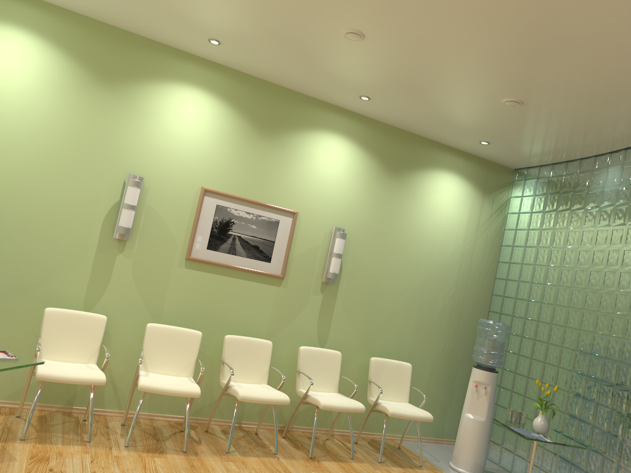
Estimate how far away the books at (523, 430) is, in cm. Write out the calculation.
Endpoints: (509, 427), (532, 432)
Physical span ~ 20.2 cm
Apparent span = sqrt((532 - 509)**2 + (432 - 427)**2) = 24 px
Focal length ~ 550 px
Distance = focal length * physical span / apparent span = 550 * 20.2 / 24 = 462.9 cm
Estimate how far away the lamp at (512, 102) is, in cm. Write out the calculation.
Endpoints: (502, 101), (522, 103)
Physical span ~ 17.1 cm
Apparent span = sqrt((522 - 502)**2 + (103 - 101)**2) = 20 px
Distance = focal length * physical span / apparent span = 550 * 17.1 / 20 = 470.2 cm
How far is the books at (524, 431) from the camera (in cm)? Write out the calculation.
Endpoints: (509, 428), (536, 436)
Physical span ~ 25.3 cm
Apparent span = sqrt((536 - 509)**2 + (436 - 428)**2) = 28 px
Distance = focal length * physical span / apparent span = 550 * 25.3 / 28 = 497.0 cm
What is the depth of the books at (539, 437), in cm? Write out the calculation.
Endpoints: (530, 434), (551, 440)
Physical span ~ 18.3 cm
Apparent span = sqrt((551 - 530)**2 + (440 - 434)**2) = 22 px
Distance = focal length * physical span / apparent span = 550 * 18.3 / 22 = 457.5 cm
